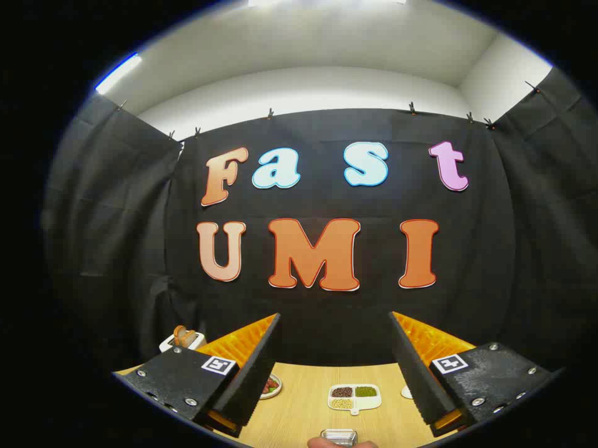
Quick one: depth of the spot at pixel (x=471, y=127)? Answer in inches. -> 25.6 in
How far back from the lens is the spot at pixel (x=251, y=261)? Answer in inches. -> 32.7 in
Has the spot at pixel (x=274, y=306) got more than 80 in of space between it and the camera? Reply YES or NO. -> NO
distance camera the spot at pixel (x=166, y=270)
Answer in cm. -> 97.7 cm
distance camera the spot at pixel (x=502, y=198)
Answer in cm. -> 55.9 cm
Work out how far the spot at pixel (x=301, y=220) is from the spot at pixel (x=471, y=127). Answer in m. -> 1.026 m
